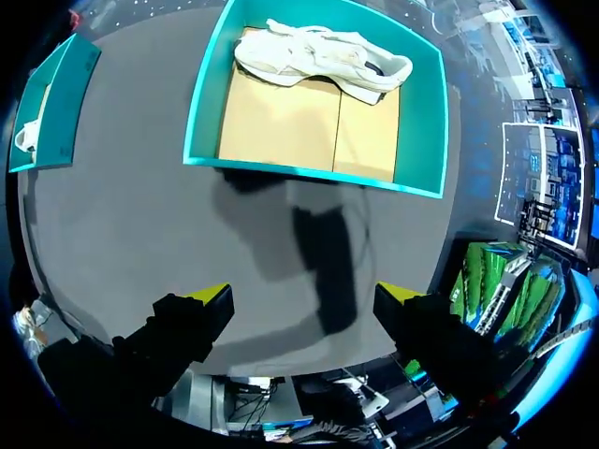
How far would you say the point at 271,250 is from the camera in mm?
370

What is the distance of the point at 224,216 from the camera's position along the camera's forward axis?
13.19 inches

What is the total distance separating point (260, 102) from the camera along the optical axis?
297 mm

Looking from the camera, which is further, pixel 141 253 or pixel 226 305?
pixel 141 253

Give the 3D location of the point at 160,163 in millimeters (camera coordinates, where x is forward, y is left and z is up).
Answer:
(282, 259, 95)

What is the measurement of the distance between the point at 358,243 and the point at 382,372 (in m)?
2.464

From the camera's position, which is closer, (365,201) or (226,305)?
(226,305)

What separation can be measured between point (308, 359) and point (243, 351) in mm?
195

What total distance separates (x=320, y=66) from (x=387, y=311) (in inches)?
12.12

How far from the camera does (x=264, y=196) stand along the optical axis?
344mm

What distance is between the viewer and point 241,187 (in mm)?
331

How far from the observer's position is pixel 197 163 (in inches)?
7.08

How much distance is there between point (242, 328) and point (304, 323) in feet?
0.493

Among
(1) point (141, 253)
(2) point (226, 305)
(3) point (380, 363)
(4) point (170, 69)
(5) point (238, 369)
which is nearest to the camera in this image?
(2) point (226, 305)

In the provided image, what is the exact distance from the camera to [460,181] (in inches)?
58.98

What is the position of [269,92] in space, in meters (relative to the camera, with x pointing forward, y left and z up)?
(0.295, 0.061, 0.216)

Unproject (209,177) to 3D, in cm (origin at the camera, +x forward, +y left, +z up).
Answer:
(31.2, 16.4, 6.7)

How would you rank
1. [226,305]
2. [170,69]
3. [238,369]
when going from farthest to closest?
[238,369], [170,69], [226,305]

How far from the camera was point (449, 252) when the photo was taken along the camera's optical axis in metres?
1.675

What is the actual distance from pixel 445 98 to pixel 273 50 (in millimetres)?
295

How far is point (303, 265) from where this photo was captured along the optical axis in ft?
1.292

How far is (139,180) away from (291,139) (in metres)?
0.299

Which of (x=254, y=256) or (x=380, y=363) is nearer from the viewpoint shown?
(x=254, y=256)
